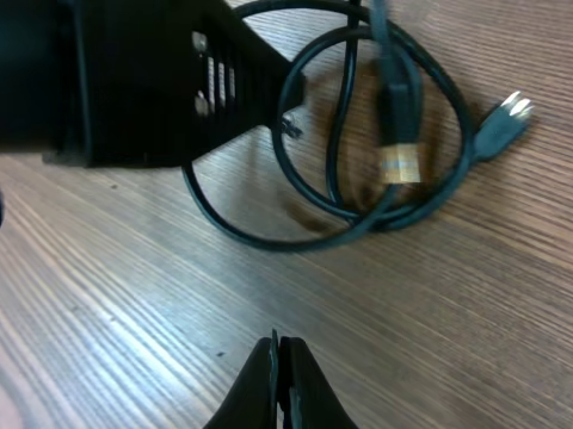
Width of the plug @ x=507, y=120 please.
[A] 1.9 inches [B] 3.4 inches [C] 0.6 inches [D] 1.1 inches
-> [C] 0.6 inches
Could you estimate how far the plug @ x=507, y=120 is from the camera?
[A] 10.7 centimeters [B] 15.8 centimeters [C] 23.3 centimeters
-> [B] 15.8 centimeters
